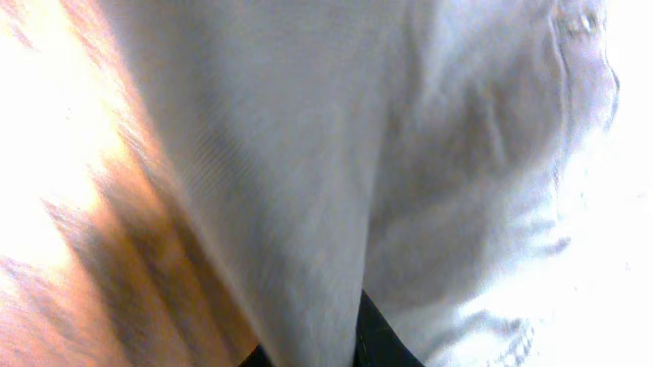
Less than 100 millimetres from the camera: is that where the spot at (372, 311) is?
Yes
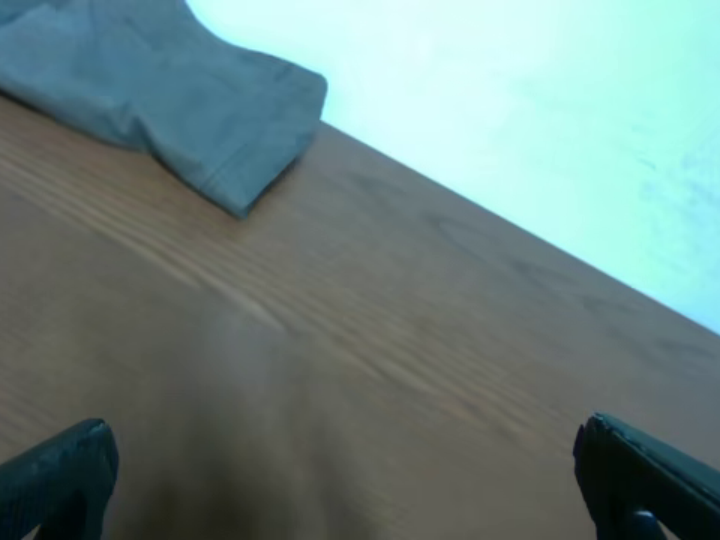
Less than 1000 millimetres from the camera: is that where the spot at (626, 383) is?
Yes
